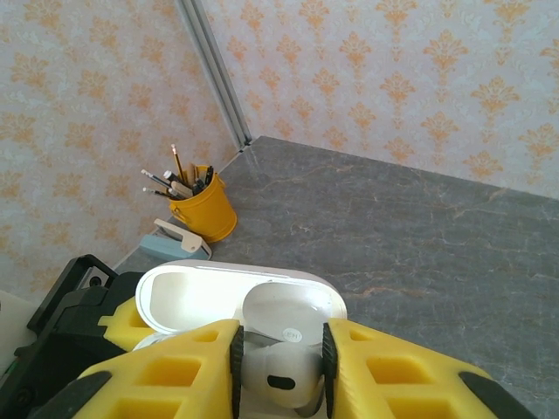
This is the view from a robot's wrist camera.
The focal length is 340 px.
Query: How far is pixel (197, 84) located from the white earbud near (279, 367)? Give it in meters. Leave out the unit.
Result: 0.799
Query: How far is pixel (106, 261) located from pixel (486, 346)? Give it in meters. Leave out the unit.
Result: 0.708
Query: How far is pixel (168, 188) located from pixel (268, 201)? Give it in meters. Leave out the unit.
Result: 0.198
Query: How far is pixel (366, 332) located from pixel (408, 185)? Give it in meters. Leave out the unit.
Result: 0.582
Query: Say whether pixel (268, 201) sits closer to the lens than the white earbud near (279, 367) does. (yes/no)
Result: No.
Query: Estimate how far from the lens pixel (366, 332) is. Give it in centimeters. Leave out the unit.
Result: 8.0
